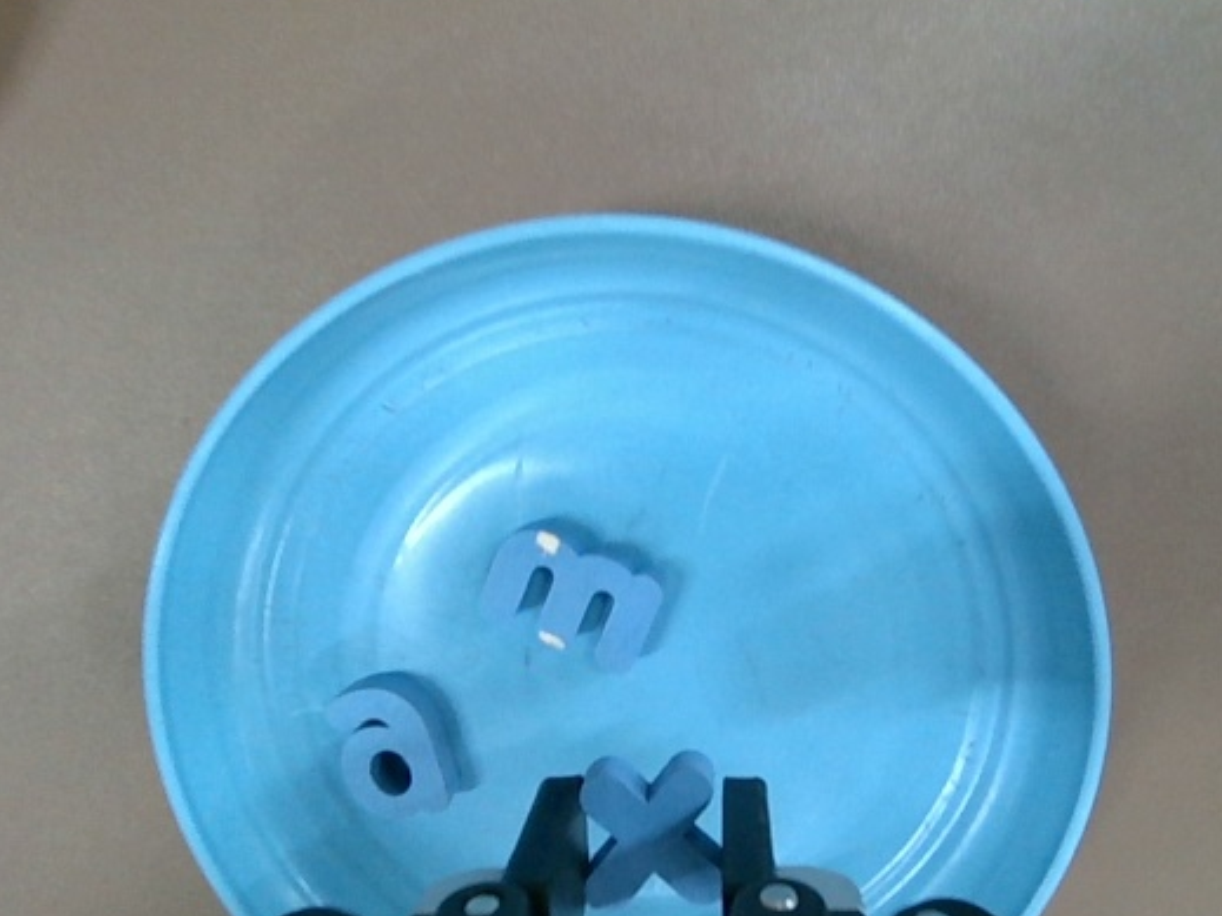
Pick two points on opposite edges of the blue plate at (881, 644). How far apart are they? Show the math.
Real span: about 18.9 cm
Opposite edges: (153, 576), (1092, 570)
Apparent span = sqrt((1092 - 153)^2 + (576 - 570)^2) = 939 px
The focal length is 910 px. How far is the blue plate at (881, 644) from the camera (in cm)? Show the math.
Distance from the camera = focal length * real span / apparent span = 910 * 18.9 / 939 = 18.3 cm
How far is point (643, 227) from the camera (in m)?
0.17
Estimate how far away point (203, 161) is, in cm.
19.2
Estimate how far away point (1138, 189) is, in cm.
18.8
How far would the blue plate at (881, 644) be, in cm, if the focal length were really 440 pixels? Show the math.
Distance from the camera = focal length * real span / apparent span = 440 * 18.9 / 939 = 8.9 cm
